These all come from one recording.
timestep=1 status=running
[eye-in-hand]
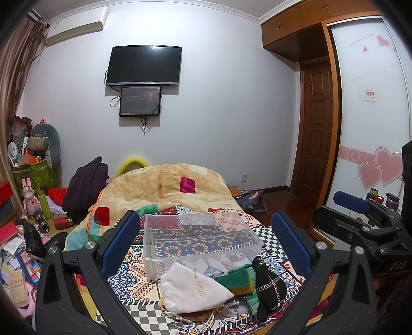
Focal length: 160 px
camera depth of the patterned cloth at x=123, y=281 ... 0.23 meters
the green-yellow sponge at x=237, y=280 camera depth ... 0.21 meters
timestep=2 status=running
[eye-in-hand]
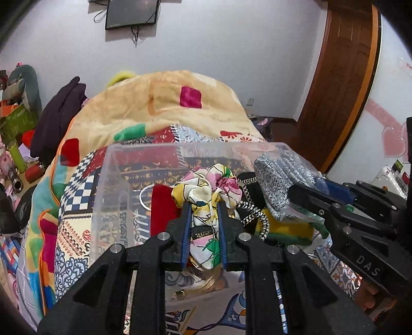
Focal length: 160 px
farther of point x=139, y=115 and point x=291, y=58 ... point x=291, y=58
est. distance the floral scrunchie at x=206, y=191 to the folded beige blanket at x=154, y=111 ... 0.46 meters
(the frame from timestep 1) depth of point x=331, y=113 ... 1.41 meters
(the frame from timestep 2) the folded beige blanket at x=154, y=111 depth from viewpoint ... 0.49 meters
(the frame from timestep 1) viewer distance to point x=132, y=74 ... 1.18 meters
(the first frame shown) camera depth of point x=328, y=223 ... 0.09 meters
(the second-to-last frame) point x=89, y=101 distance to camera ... 1.16 meters
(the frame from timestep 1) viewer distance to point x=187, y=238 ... 0.41 meters
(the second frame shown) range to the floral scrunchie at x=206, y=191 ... 0.11 meters
